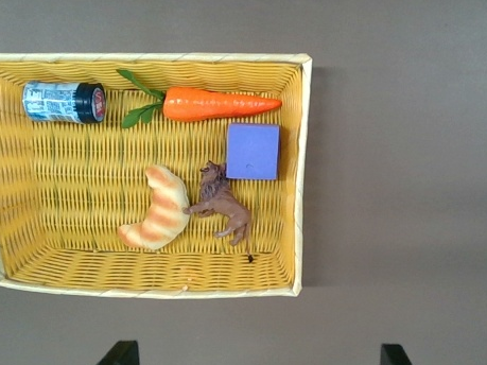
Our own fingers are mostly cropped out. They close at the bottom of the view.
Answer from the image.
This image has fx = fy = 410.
Operator: The carrot located at (x=220, y=105): lateral and vertical shift needed to align the TCP? Answer in inches. No need to be exact.
Robot: left: 3, up: 5
Operator: Tell the distance of the fingers tips to the croissant located at (x=158, y=221). Answer in inches. No need to be exact.
Robot: 16
Operator: how much do i slide the jaws over and up or down so they're lined up on the purple block located at (x=254, y=152)
Answer in inches. No need to be exact.
Robot: left: 1, up: 3
Operator: Up or down, in the image from the gripper's camera, to point the fingers at the black cylinder located at (x=61, y=103)?
Robot: up
Operator: sideways move needed to align with the black cylinder located at (x=61, y=103)? Answer in inches. No need to be exact.
Robot: left: 10
